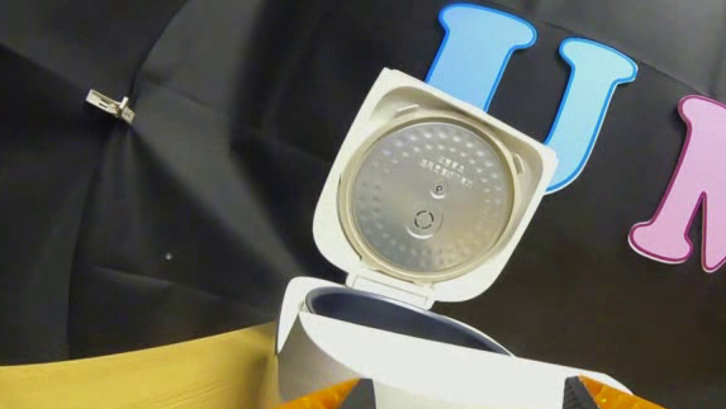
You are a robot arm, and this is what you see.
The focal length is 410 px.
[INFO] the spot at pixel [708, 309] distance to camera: 47 cm
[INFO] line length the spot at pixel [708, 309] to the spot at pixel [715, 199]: 22 cm
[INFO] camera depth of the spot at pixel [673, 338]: 51 cm
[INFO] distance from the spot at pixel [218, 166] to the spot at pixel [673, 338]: 89 cm
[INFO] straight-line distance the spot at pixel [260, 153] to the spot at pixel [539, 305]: 57 cm
